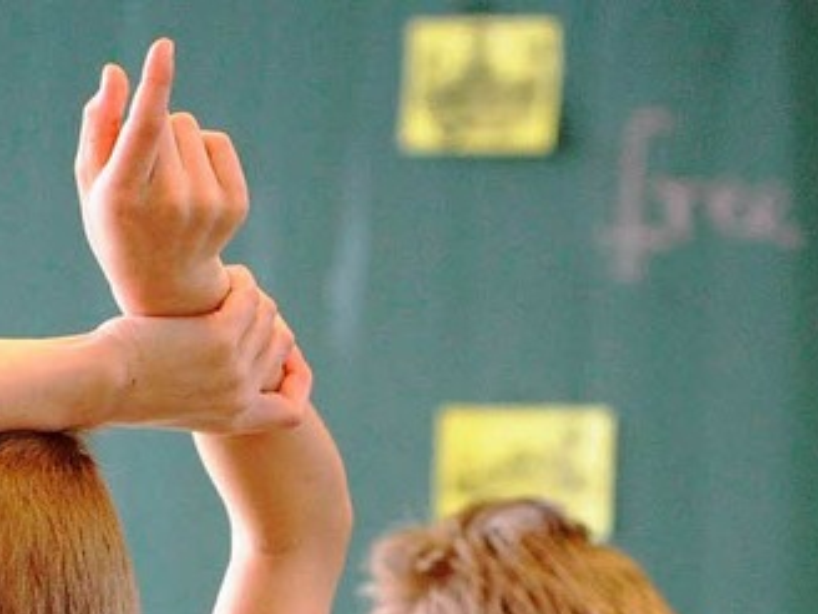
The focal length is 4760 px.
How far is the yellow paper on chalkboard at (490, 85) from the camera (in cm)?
502.0
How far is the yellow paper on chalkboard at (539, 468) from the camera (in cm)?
500.4
